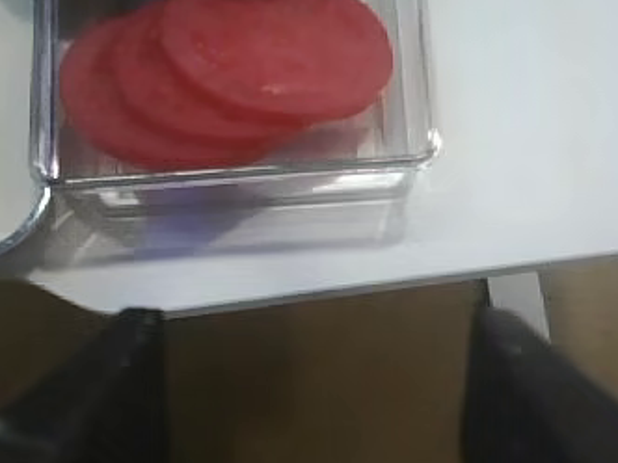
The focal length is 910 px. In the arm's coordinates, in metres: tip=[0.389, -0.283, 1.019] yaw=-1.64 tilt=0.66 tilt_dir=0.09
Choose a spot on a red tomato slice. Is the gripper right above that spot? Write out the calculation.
Red tomato slice: pixel (157, 95)
Spot straight below the gripper: (408, 434)
Offset right in the picture ≈ -0.070 m
Offset up in the picture ≈ 0.101 m
Picture right, in the arm's axes = (cos(yaw), sin(yaw)) = (cos(-1.64), sin(-1.64)) = (-0.069, -0.998)
Picture up, in the arm's axes = (-sin(yaw), cos(yaw)) = (0.998, -0.069)
Move = offset right × picture right + offset up × picture up = -0.070 × (-0.069, -0.998) + 0.101 × (0.998, -0.069) = (0.106, 0.063) m
Goal = tip + move = (0.389, -0.283) + (0.106, 0.063) = (0.495, -0.220) m
Distance to move = √(0.106² + 0.063²) = 0.123 m
Lined up (within 0.02 m)? 0.123 ≥ 0.02, so no
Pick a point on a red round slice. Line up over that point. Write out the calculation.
Red round slice: pixel (289, 49)
Spot straight below the gripper: (408, 434)
Offset right in the picture ≈ -0.029 m
Offset up in the picture ≈ 0.124 m
Picture right, in the arm's axes = (cos(yaw), sin(yaw)) = (cos(-1.64), sin(-1.64)) = (-0.069, -0.998)
Picture up, in the arm's axes = (-sin(yaw), cos(yaw)) = (0.998, -0.069)
Move = offset right × picture right + offset up × picture up = -0.029 × (-0.069, -0.998) + 0.124 × (0.998, -0.069) = (0.126, 0.020) m
Goal = tip + move = (0.389, -0.283) + (0.126, 0.020) = (0.515, -0.263) m
Distance to move = √(0.126² + 0.020²) = 0.128 m
Already lined up (within 0.02 m)? 0.128 ≥ 0.02, so no
